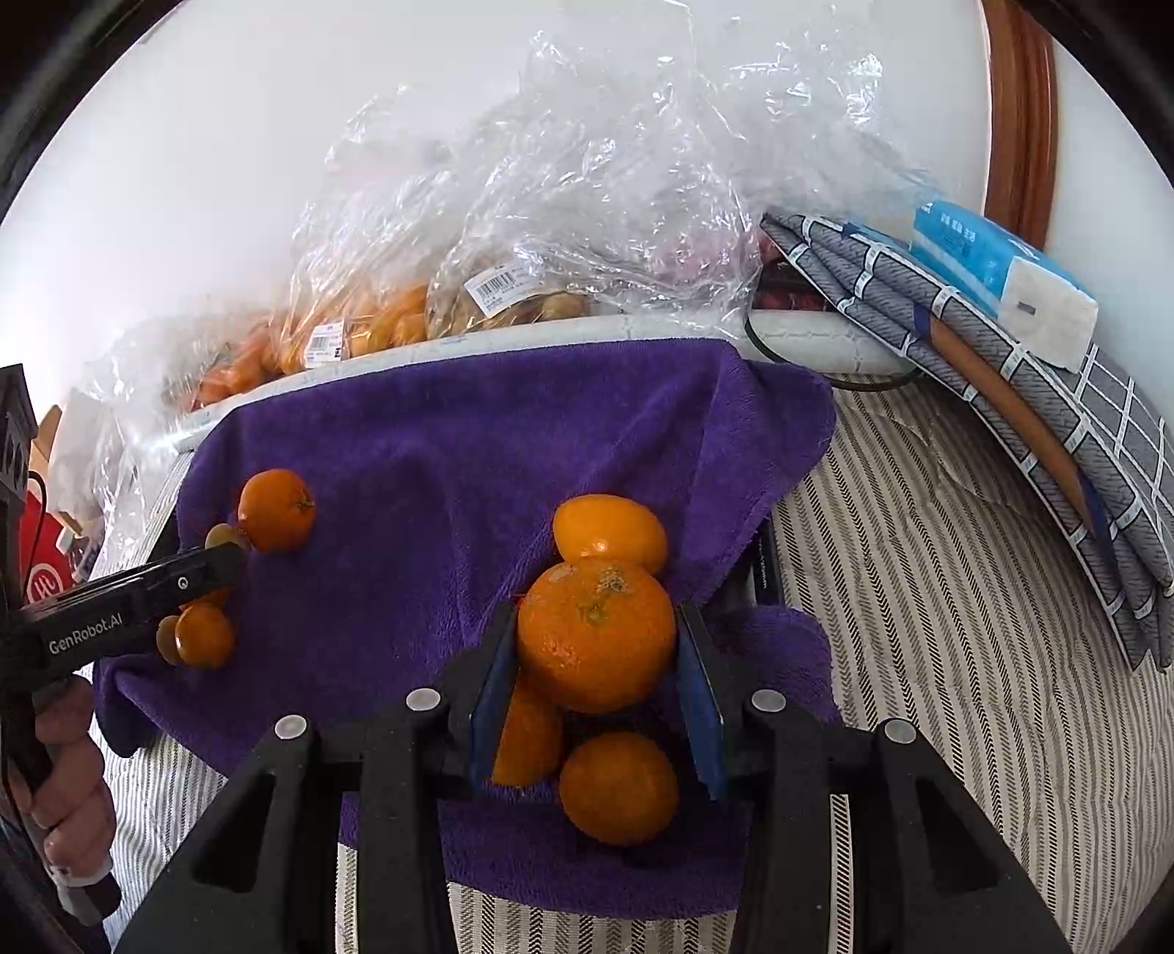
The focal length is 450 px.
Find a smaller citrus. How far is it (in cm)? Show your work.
Pixel: (610, 534)
Edge pixels: (552, 523), (668, 540)
Span in pixels = √((668 - 552)² + (540 - 523)²) = 117 px
Physical span ≈ 3.9 cm
Distance = focal length · physical span / span in pixels = 450 · 3.9 / 117 = 15.0 cm
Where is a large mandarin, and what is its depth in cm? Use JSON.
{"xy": [596, 635], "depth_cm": 10.0}
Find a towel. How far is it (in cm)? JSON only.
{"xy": [456, 441], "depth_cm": 21.3}
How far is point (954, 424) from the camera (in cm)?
18.7
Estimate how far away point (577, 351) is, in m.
0.200
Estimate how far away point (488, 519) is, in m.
0.179
